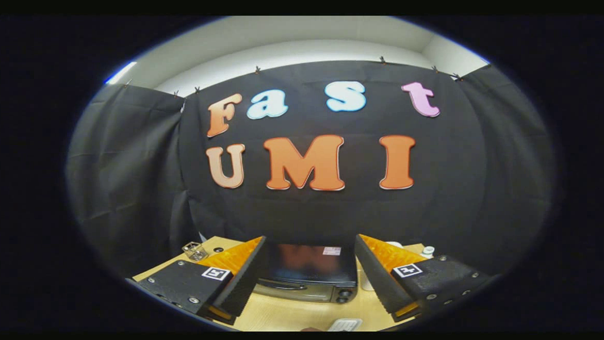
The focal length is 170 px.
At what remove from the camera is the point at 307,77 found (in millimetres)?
759

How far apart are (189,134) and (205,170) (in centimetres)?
35.6

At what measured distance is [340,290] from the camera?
306 mm

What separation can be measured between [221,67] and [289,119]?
3.024 feet

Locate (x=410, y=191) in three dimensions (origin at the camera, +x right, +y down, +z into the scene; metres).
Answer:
(0.495, 0.104, 0.654)

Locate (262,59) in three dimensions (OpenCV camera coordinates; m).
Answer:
(-0.277, -0.858, 0.877)

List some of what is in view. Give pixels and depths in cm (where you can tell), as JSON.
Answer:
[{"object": "small wire holder", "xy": [195, 249]}, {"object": "worktop", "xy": [286, 313]}, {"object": "oven", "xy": [309, 272], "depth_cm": 39.0}]

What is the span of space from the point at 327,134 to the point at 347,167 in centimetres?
19.2

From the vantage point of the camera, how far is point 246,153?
849mm

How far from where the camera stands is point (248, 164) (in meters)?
0.848

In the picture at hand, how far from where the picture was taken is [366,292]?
34.2cm

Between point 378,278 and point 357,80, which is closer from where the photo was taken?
point 378,278

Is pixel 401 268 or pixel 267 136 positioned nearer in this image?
pixel 401 268

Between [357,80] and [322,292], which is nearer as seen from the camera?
[322,292]

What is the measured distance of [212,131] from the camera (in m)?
0.917

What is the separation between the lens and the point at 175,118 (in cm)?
98.9

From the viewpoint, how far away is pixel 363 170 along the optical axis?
70.5cm

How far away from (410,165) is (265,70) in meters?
0.981
